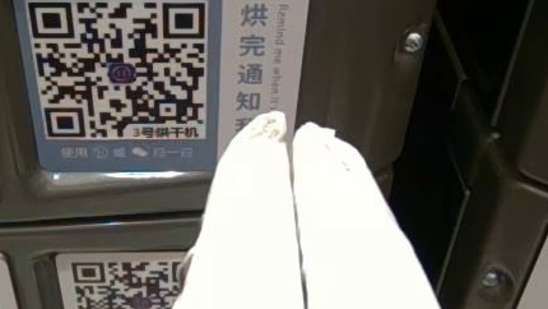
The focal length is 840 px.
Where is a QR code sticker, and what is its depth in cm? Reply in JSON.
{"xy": [117, 50], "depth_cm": 29.4}
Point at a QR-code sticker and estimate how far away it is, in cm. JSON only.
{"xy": [117, 286], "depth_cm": 38.5}
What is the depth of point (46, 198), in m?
0.339
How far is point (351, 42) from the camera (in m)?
0.302
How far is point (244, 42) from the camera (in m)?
0.294
